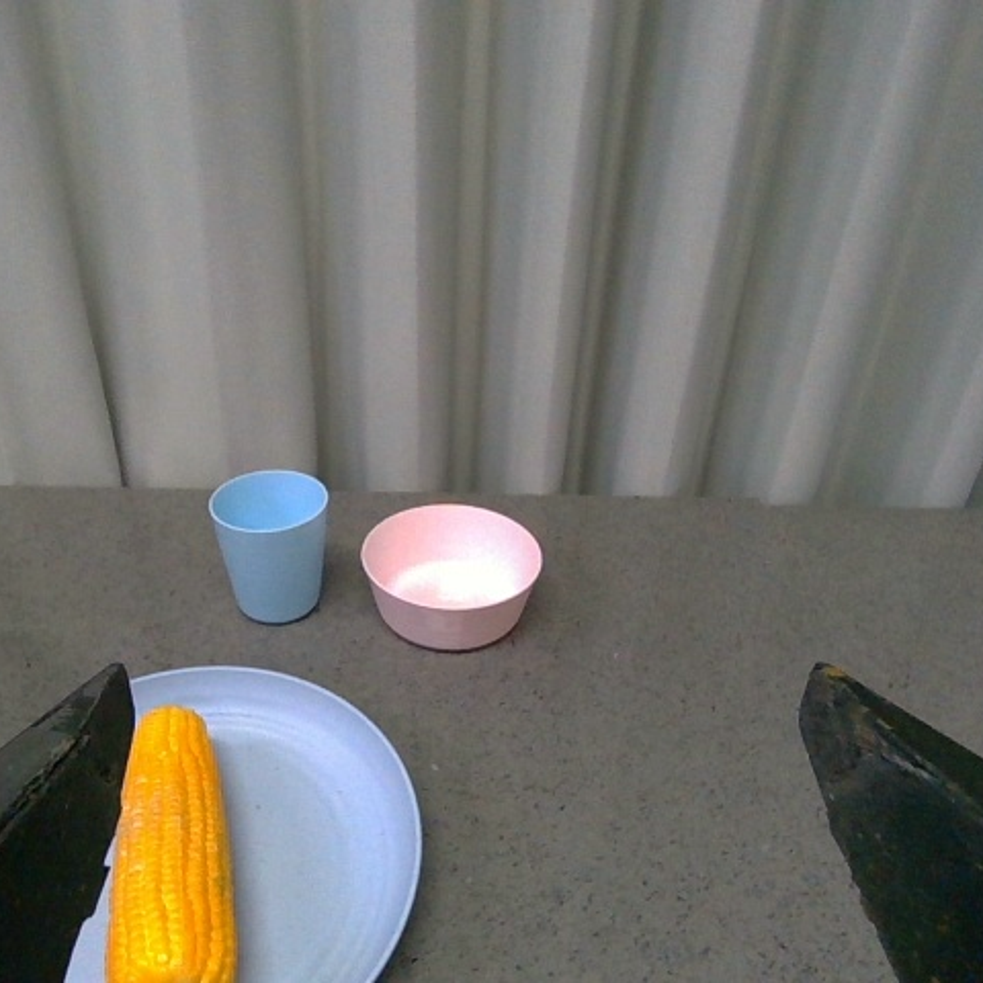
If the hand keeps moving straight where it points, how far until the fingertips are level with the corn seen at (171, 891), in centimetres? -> 12.5 cm
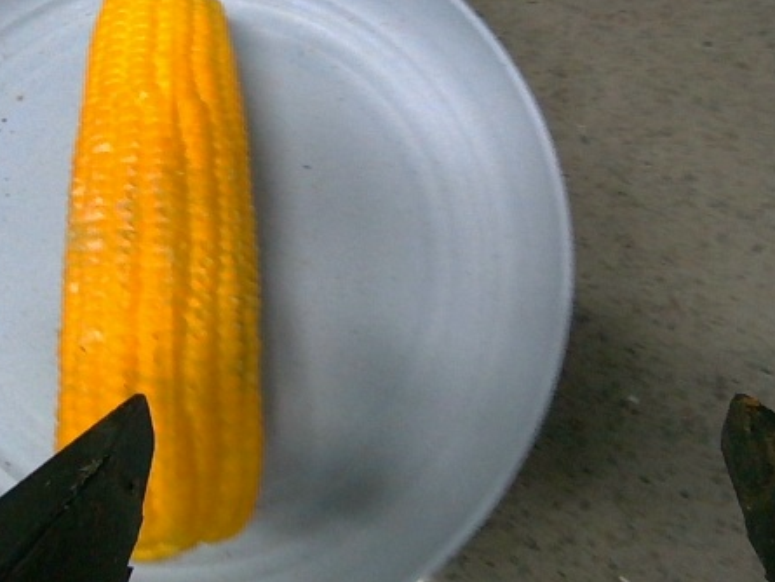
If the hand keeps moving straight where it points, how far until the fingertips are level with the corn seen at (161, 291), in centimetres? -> 5.9 cm
